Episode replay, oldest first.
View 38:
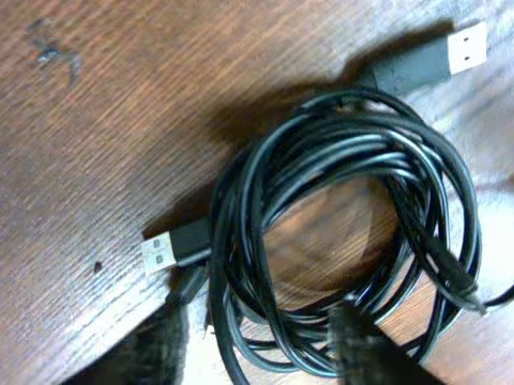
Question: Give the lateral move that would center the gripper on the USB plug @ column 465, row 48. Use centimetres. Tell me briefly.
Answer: 6.6cm right.

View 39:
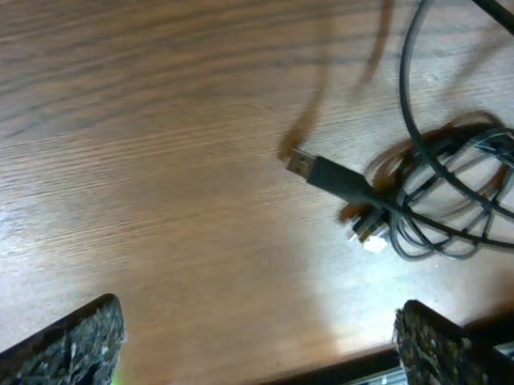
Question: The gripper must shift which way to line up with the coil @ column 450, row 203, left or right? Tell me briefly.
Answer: My answer: right.

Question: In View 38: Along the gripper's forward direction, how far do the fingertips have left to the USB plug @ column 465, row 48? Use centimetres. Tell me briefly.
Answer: 5.3cm in the pointing direction.

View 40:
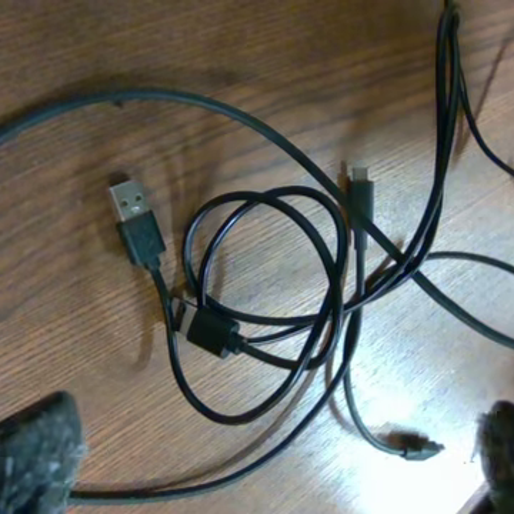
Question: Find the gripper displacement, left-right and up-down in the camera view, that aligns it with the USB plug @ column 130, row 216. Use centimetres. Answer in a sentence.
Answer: That's 5.7cm left and 1.3cm up.

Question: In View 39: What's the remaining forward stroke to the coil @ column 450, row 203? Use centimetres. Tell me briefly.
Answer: 13.4cm more.

